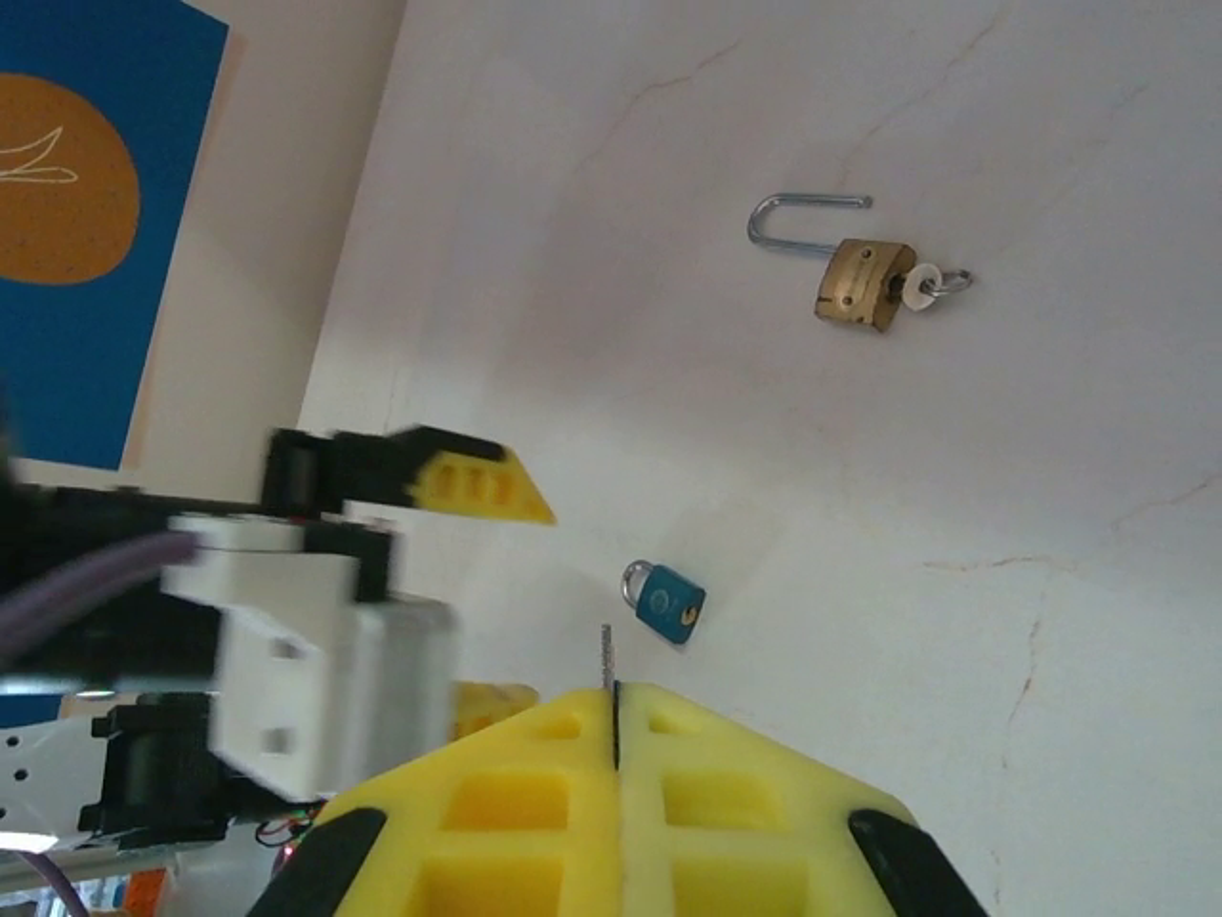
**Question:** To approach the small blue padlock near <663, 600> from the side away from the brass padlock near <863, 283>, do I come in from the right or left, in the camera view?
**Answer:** Left

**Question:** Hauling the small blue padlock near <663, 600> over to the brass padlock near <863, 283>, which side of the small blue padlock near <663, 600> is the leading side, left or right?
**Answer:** Right

